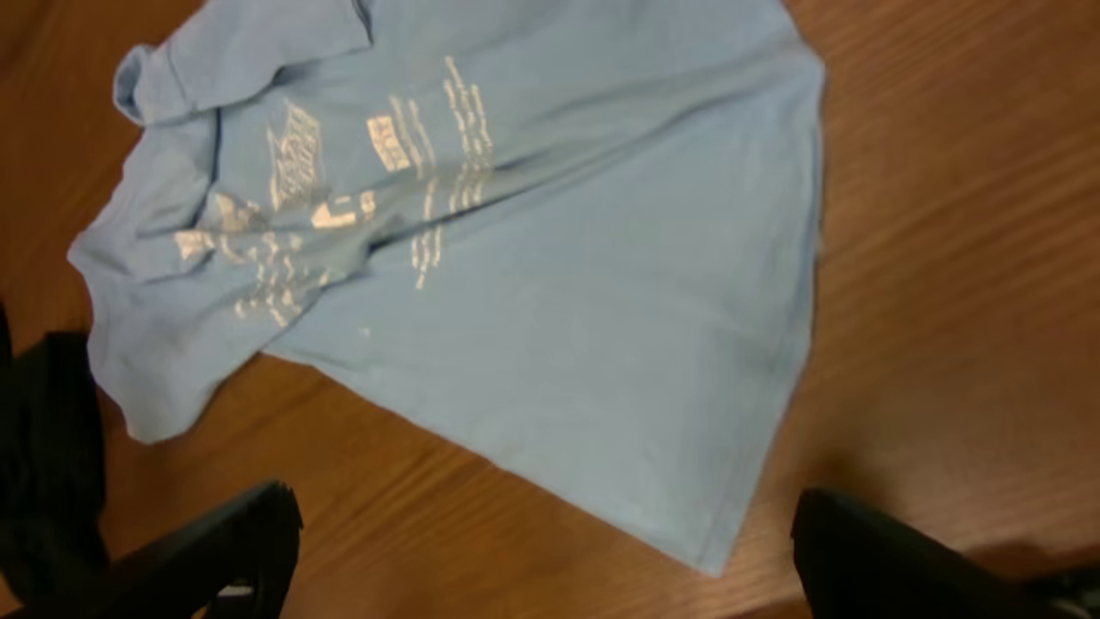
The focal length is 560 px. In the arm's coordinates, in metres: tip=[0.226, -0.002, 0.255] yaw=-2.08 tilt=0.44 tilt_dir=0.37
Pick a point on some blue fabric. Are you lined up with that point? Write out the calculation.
Blue fabric: at (464, 200)
Where the gripper would land: (696, 303)
Error right in the image: about -0.160 m
Error up in the image: about 0.064 m
Image right, in the arm's axes = (cos(yaw), sin(yaw)) = (cos(-2.08), sin(-2.08)) = (-0.487, -0.873)
Image up, in the arm's axes = (-sin(yaw), cos(yaw)) = (0.873, -0.487)
Move = error right * image right + error up * image up = -0.160 * (-0.487, -0.873) + 0.064 * (0.873, -0.487) = (0.134, 0.109) m
New position = tip + move = (0.226, -0.002) + (0.134, 0.109) = (0.360, 0.107) m
Distance to move = sqrt(0.134^2 + 0.109^2) = 0.173 m
Lined up (within 0.02 m)? 0.173 >= 0.02, so no
